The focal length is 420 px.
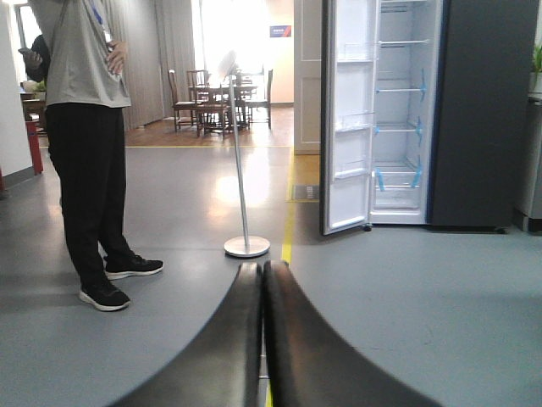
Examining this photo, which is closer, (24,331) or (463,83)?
(24,331)

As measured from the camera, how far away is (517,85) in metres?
2.371

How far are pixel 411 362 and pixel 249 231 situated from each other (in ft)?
4.686

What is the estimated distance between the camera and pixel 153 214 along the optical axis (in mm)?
3144

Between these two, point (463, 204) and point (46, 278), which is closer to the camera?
point (46, 278)

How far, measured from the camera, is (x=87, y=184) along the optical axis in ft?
5.959

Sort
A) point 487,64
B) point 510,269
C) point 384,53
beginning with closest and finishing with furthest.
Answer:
point 510,269 < point 487,64 < point 384,53

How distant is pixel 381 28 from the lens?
9.488 feet

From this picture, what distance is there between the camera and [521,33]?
2295 mm

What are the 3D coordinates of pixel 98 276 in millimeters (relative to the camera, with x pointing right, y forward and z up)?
(-727, 1890, -412)

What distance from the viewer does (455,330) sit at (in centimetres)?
164.7

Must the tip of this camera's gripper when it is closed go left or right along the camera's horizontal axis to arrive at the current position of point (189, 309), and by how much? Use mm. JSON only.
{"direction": "left", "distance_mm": 313}

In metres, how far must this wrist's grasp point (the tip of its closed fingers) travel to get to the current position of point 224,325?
0.039

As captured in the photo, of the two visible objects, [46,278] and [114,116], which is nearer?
[114,116]

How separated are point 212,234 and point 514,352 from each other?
1.727 m

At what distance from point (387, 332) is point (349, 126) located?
113.2 cm

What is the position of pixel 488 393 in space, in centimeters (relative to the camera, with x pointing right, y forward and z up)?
(71.5, 132.5, -65.4)

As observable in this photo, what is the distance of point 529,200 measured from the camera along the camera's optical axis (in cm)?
259.9

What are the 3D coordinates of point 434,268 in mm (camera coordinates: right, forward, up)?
(886, 2148, -425)

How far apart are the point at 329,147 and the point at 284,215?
32.43 inches

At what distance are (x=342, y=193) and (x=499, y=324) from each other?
3.519 feet

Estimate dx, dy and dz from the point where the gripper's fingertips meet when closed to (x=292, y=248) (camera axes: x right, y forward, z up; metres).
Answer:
(0.186, 2.335, -0.340)

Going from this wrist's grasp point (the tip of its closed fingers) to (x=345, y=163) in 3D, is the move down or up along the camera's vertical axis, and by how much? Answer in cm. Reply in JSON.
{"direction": "up", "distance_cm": 15.7}

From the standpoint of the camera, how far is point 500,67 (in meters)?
2.353

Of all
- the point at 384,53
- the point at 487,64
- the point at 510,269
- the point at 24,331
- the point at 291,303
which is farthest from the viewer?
the point at 384,53

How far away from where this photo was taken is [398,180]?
2722mm

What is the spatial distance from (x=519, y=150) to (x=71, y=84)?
2.406 metres
